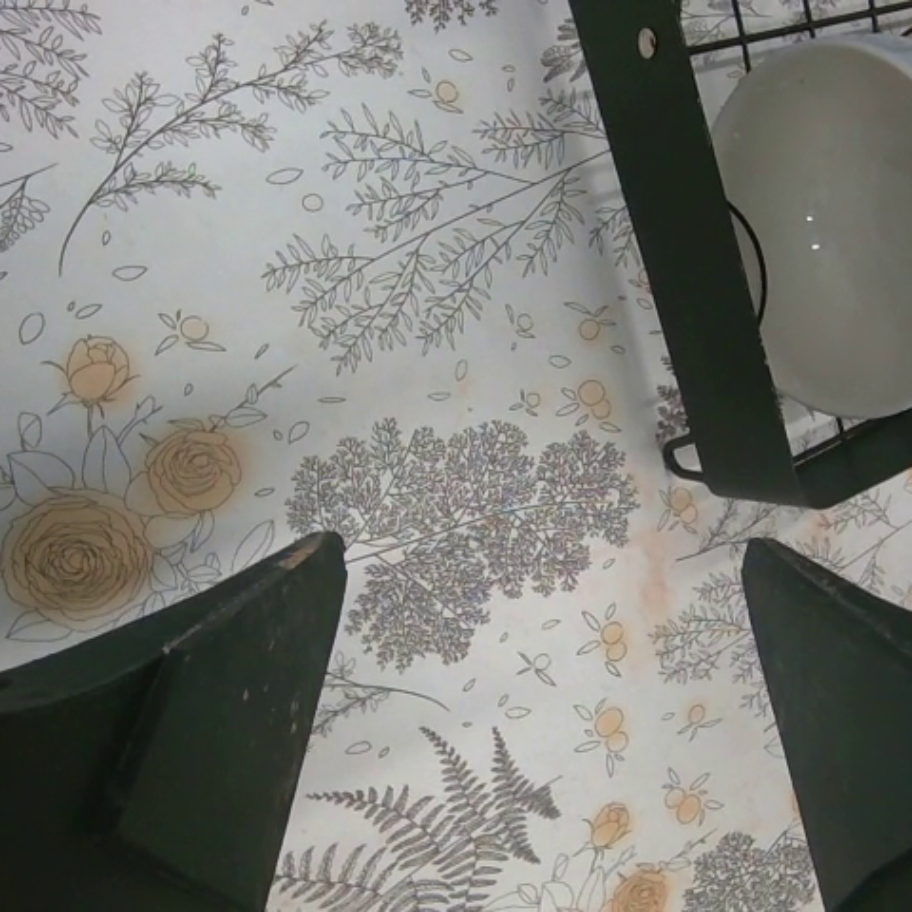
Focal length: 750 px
- the white bowl at (882, 175) depth along approach from fingertips (millimeters): 131
- hand lateral shift for the white bowl at (882, 175) (millimeters; positive means right): 102
